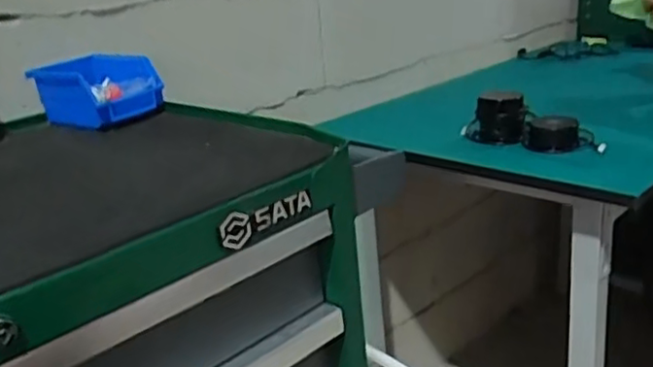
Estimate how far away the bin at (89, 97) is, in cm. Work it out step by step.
Edge pixels: (42, 104), (159, 76)
Real size ≈ 16.5 cm
Apparent size = √((159 − 42)² + (104 − 76)²) = 120 px
Focal length ≈ 660 px
Depth = focal length × real size ÷ apparent size = 660 × 16.5 ÷ 120 = 90.8 cm
